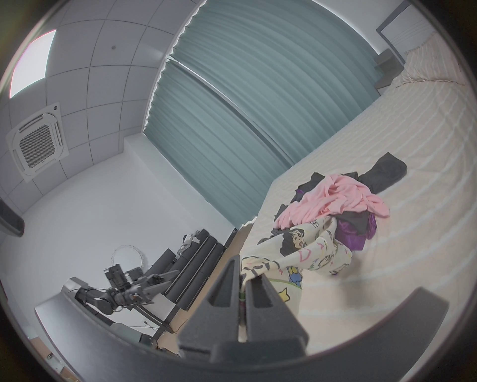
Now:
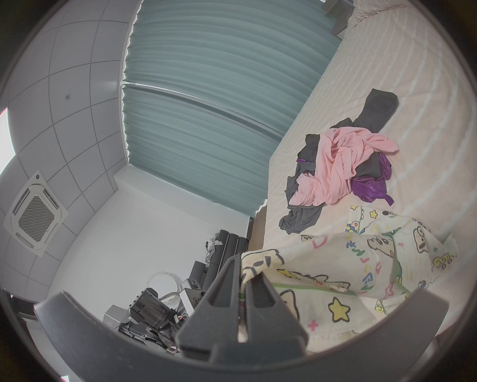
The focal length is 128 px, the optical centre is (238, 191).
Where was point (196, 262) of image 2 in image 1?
[168, 250]
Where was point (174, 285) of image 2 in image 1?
[139, 262]
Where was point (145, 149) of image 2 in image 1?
[163, 126]
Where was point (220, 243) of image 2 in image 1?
[198, 241]
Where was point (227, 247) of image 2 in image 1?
[202, 248]
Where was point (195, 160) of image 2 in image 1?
[205, 155]
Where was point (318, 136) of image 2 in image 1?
[323, 177]
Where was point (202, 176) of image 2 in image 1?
[204, 172]
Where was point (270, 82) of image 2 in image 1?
[299, 111]
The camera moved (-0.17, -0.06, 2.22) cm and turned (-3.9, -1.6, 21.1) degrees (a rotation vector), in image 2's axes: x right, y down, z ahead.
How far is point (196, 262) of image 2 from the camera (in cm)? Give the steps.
In image 1: (168, 250)
Lens distortion: too large to triangulate
Depth by eye ≈ 166.2 cm
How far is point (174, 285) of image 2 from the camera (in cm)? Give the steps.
In image 1: (139, 262)
Lens distortion: too large to triangulate
Depth by eye ≈ 158.8 cm
